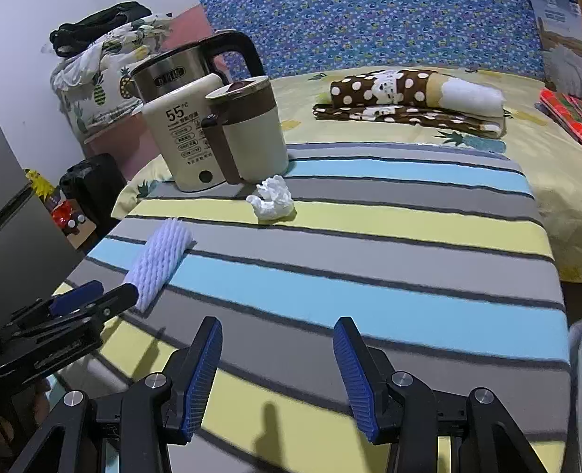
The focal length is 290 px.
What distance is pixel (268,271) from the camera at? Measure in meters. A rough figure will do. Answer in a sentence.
In camera coordinates, pixel (268,271) has a depth of 0.26 m.

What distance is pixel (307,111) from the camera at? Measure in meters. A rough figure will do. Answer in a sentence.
In camera coordinates, pixel (307,111) has a depth of 0.82 m.

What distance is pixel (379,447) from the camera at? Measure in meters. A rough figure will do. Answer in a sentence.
In camera coordinates, pixel (379,447) has a depth of 0.13 m.

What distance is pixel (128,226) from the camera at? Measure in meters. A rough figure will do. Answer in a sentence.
In camera coordinates, pixel (128,226) has a depth of 0.41 m.

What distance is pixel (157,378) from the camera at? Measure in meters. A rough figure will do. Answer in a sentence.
In camera coordinates, pixel (157,378) has a depth of 0.07 m.

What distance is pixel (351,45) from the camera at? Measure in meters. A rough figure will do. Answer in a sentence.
In camera coordinates, pixel (351,45) has a depth of 1.12 m.

